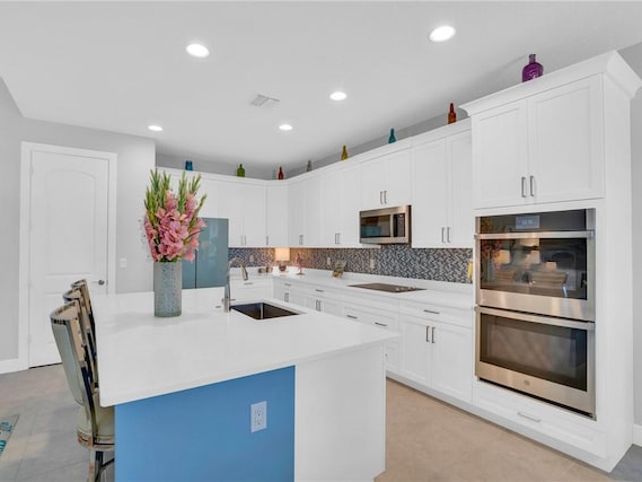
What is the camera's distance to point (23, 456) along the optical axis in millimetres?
2180

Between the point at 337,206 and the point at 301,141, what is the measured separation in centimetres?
97

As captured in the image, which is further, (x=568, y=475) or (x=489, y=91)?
(x=489, y=91)

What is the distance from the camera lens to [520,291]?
2.49 meters

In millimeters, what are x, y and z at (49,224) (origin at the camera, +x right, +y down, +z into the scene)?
(-3039, -189, 3808)

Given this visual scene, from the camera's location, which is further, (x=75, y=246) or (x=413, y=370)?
(x=75, y=246)

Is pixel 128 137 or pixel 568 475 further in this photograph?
pixel 128 137

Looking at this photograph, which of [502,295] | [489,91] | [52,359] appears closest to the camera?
[502,295]

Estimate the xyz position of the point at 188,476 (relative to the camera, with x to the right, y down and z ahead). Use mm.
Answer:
(-491, 874, 1284)

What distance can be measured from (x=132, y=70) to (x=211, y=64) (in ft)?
2.14

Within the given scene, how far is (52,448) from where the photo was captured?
2280 mm

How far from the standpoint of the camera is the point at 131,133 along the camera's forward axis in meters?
4.21

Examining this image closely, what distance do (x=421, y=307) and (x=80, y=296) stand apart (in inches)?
104

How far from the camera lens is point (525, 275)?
247 cm

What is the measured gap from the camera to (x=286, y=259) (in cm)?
623

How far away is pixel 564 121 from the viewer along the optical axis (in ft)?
7.56

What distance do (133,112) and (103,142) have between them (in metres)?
0.88

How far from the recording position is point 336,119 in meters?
3.79

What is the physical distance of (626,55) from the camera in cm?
256

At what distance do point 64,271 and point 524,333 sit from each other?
4.54m

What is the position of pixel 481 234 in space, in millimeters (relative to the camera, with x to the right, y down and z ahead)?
(1216, -52, 2726)

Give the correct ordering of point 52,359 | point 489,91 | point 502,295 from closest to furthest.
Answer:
1. point 502,295
2. point 489,91
3. point 52,359

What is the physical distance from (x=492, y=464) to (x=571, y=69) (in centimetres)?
251
